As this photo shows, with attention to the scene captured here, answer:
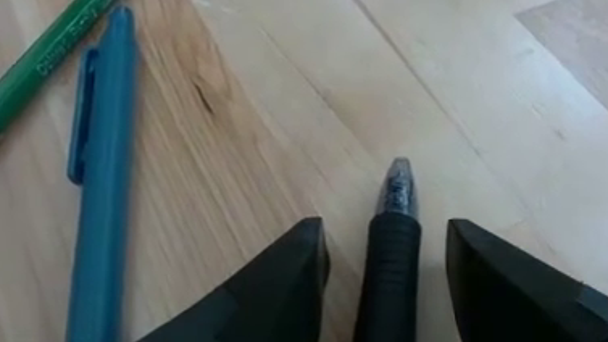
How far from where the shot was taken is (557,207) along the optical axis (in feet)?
0.335

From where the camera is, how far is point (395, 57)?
115 millimetres

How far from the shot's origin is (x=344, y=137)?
0.104m

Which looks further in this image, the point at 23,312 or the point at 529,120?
the point at 529,120

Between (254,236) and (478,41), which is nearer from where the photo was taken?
(254,236)

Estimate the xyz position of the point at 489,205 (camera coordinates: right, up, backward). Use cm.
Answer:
(3.6, -0.7, -10.0)

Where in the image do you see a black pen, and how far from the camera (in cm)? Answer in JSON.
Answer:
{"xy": [386, 294], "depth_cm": 8.3}

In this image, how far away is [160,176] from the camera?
0.301 ft

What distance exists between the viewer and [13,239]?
3.30 inches

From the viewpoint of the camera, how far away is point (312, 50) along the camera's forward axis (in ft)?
0.369

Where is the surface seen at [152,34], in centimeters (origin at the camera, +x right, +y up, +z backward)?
(-3.1, 2.8, -10.9)

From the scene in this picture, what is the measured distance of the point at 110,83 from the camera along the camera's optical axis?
0.095 m

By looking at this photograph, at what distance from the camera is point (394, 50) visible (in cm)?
11.6

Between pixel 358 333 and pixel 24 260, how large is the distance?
0.053 metres

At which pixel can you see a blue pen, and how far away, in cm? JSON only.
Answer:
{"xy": [100, 181], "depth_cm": 8.6}

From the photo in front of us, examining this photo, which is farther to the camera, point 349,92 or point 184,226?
point 349,92

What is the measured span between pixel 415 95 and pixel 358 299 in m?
0.046
